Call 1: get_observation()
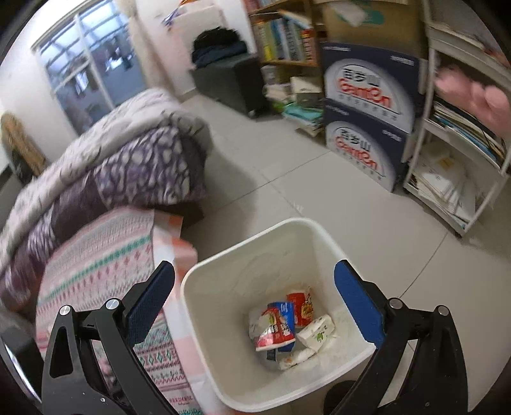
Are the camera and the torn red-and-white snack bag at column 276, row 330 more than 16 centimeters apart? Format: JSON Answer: {"result": true}
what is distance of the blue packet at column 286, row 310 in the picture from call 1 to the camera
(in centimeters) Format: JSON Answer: {"result_cm": 38.8}
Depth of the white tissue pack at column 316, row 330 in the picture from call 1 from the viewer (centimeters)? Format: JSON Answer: {"result_cm": 33.8}
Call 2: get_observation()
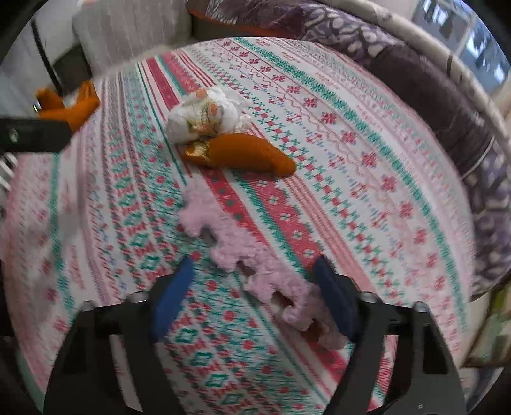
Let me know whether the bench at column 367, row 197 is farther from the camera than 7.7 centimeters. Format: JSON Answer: {"result": true}
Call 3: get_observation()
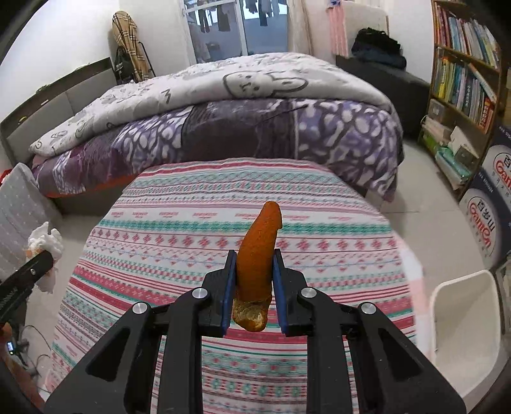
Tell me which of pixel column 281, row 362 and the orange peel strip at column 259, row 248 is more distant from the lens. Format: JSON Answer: {"result": "pixel column 281, row 362"}
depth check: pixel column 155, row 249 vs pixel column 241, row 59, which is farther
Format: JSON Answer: {"result": "pixel column 241, row 59"}
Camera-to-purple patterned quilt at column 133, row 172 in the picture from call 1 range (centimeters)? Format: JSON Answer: {"result_cm": 44.0}
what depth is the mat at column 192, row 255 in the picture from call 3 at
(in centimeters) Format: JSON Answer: {"result_cm": 27.3}
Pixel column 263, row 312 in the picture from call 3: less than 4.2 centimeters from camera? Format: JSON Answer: {"result": false}
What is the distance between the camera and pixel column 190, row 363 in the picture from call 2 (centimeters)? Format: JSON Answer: {"result_cm": 9.4}
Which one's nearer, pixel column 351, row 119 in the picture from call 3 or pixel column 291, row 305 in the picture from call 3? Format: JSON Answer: {"result": "pixel column 291, row 305 in the picture from call 3"}
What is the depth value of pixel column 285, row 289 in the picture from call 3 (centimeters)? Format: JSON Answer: {"result_cm": 7.8}
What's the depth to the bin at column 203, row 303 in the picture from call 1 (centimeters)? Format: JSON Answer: {"result_cm": 28.0}
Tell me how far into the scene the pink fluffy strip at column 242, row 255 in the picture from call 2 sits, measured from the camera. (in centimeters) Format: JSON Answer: {"result_cm": 11.3}
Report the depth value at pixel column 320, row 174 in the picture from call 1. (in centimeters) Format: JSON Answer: {"result_cm": 71.9}
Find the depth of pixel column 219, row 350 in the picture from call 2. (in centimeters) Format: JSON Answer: {"result_cm": 10.0}
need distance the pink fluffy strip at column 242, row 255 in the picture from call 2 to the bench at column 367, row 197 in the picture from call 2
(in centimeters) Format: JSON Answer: {"result_cm": 11.1}
